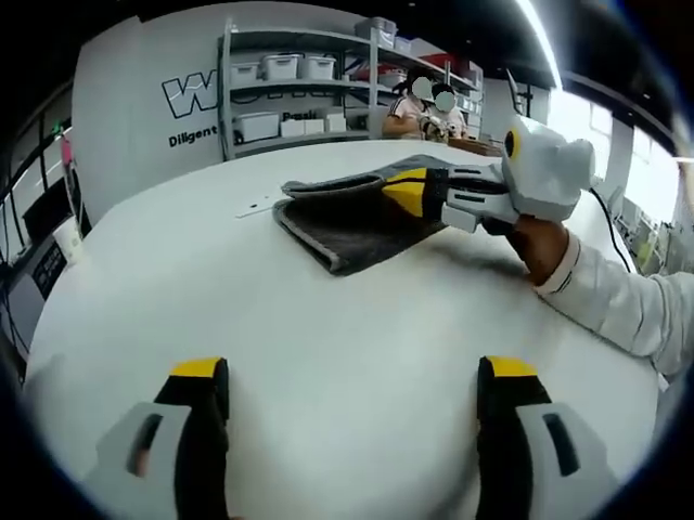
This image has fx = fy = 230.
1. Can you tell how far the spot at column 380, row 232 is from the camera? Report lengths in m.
0.221 m.
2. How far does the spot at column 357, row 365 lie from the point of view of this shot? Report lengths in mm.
122 mm.
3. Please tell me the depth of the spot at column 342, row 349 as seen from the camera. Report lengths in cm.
13.1 cm.
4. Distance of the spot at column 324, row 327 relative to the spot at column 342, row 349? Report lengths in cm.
2.0 cm.
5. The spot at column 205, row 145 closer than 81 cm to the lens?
No.
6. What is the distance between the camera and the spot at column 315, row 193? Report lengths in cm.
22.8 cm.
